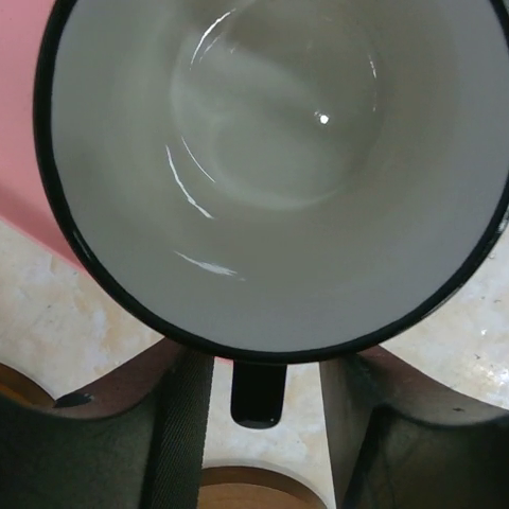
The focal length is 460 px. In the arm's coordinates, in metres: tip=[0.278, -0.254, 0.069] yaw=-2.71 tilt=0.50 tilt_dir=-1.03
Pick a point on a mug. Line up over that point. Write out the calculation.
Mug: at (282, 140)
Going straight down, the gripper lands at: (266, 313)
Error right in the image ≈ 0.005 m
Error up in the image ≈ 0.056 m
Image right, in the arm's axes = (cos(yaw), sin(yaw)) = (cos(-2.71), sin(-2.71)) = (-0.908, -0.418)
Image up, in the arm's axes = (-sin(yaw), cos(yaw)) = (0.418, -0.908)
Move = error right × image right + error up × image up = 0.005 × (-0.908, -0.418) + 0.056 × (0.418, -0.908) = (0.019, -0.053) m
Goal = tip + move = (0.278, -0.254) + (0.019, -0.053) = (0.297, -0.307) m
Length of the move = √(0.019² + (-0.053)²) = 0.056 m
Lined up to begin with (within 0.02 m)? 0.056 ≥ 0.02, so no
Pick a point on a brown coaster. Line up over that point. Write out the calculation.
Brown coaster: at (238, 487)
Going straight down, the gripper lands at: (266, 313)
Error right in the image ≈ -0.017 m
Error up in the image ≈ -0.133 m
Image right, in the arm's axes = (cos(yaw), sin(yaw)) = (cos(-2.71), sin(-2.71)) = (-0.908, -0.418)
Image up, in the arm's axes = (-sin(yaw), cos(yaw)) = (0.418, -0.908)
Move = error right × image right + error up × image up = -0.017 × (-0.908, -0.418) + (-0.133) × (0.418, -0.908) = (-0.040, 0.128) m
Goal = tip + move = (0.278, -0.254) + (-0.040, 0.128) = (0.238, -0.126) m
Length of the move = √((-0.040)² + 0.128²) = 0.134 m
Lined up to begin with (within 0.02 m)? 0.134 ≥ 0.02, so no
